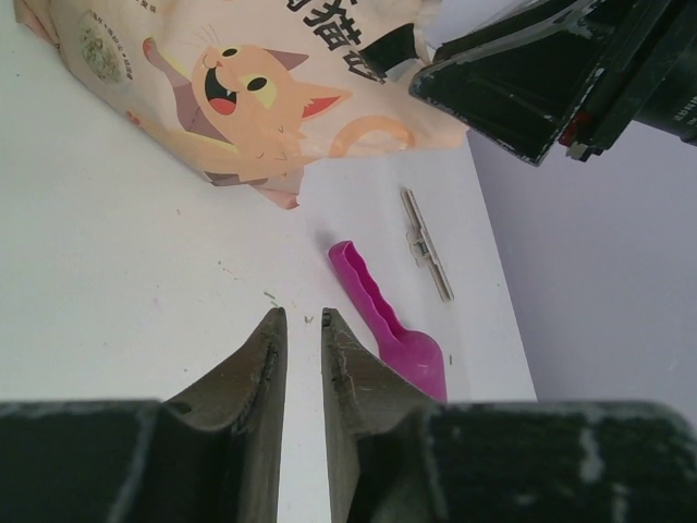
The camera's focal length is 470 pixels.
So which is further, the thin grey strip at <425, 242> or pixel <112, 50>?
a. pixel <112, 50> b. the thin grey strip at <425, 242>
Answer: b.
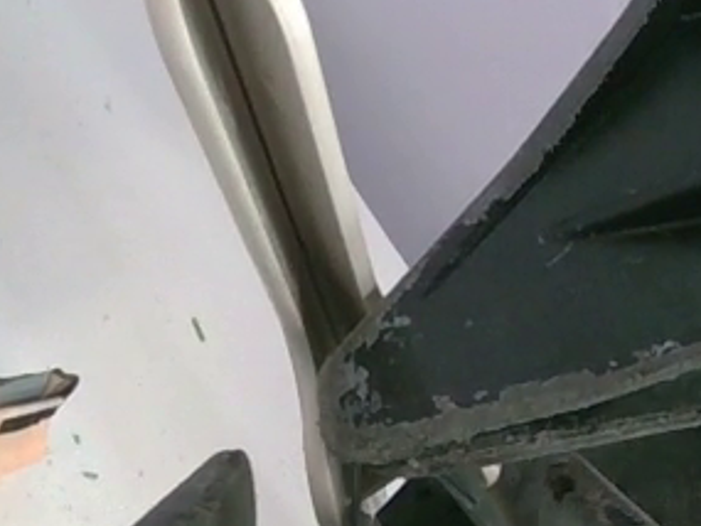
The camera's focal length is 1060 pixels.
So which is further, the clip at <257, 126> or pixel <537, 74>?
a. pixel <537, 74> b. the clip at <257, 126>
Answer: a.
